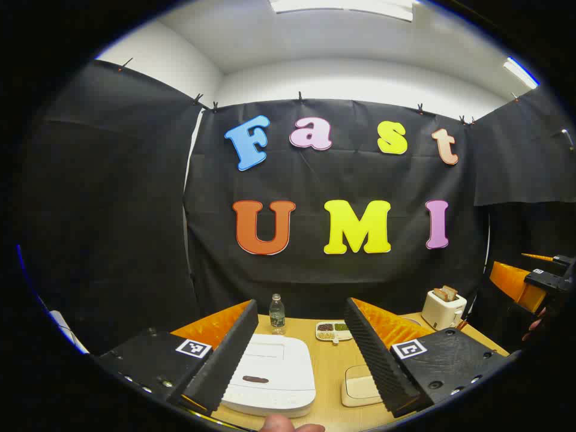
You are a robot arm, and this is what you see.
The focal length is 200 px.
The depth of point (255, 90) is 40.0 in.
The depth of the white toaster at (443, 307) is 17.1 in.
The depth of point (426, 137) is 30.8 in.
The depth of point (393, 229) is 32.4 in.
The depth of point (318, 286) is 33.3 in.
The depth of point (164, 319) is 26.2 in.
